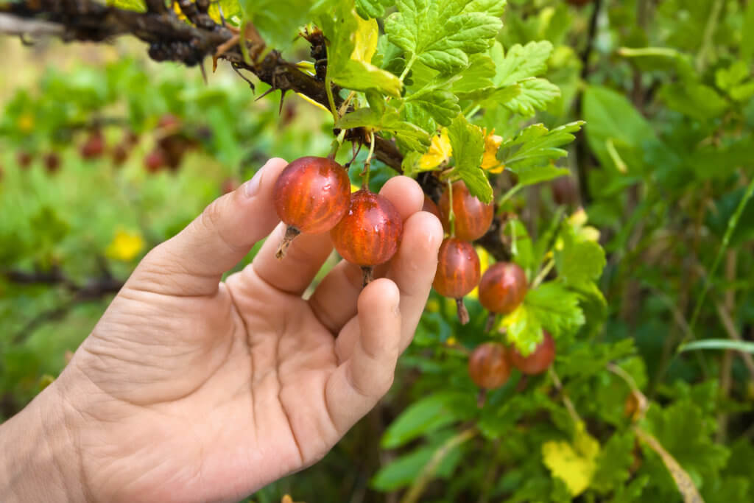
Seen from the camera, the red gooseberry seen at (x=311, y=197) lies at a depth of 20.2 centimeters.
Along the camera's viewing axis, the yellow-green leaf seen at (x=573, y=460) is 31.8 centimeters out.
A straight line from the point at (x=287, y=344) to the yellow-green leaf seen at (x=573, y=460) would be 13.4 centimeters long.
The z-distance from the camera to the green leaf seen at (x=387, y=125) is 20.0 centimeters.
